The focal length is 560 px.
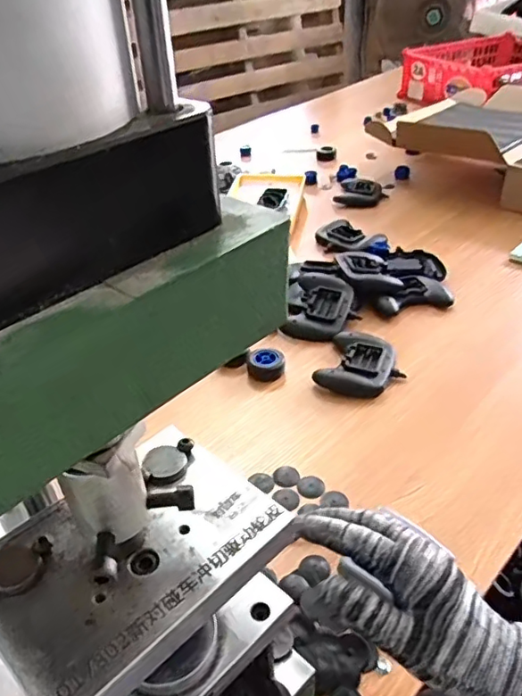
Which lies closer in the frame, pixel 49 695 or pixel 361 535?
pixel 49 695

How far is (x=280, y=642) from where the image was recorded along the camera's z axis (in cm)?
38.8

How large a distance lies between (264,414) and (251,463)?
97mm

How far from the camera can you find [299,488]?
0.62 metres

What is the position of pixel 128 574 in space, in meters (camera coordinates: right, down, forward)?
(-0.063, 0.108, 0.256)

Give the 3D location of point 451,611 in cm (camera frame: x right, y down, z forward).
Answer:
(10.8, 15.0, 31.0)

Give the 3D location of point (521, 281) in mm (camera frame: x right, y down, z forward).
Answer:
(472, -117, 1041)

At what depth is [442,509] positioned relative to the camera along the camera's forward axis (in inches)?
23.69

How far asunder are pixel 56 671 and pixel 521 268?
1066 mm

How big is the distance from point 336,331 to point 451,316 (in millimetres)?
219

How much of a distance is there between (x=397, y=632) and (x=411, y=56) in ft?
7.14

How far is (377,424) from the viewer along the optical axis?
2.350 feet

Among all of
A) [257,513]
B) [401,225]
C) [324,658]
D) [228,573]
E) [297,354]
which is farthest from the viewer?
[401,225]

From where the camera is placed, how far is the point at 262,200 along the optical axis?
50.74 inches

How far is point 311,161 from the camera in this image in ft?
5.29

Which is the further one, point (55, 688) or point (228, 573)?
point (228, 573)

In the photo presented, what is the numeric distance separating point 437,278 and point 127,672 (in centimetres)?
92.6

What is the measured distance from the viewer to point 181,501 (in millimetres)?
257

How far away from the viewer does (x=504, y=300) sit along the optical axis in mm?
1003

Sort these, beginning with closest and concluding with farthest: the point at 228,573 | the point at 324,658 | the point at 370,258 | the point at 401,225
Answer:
the point at 228,573, the point at 324,658, the point at 370,258, the point at 401,225

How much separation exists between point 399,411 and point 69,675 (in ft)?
1.95

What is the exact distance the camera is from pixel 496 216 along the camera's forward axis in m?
1.35

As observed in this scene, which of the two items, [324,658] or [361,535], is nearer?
[361,535]
